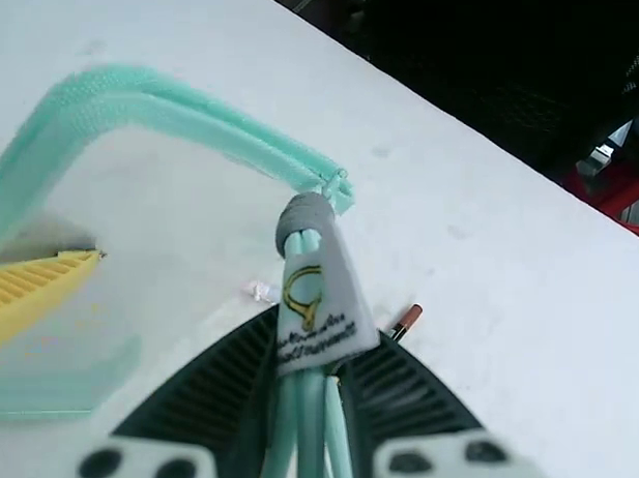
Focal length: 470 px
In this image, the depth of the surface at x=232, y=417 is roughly 3in.
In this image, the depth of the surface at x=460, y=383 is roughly 14in.
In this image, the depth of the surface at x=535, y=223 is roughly 17in.
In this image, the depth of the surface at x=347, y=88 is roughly 18in.
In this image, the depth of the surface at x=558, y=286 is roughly 16in.
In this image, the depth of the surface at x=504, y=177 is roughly 18in.
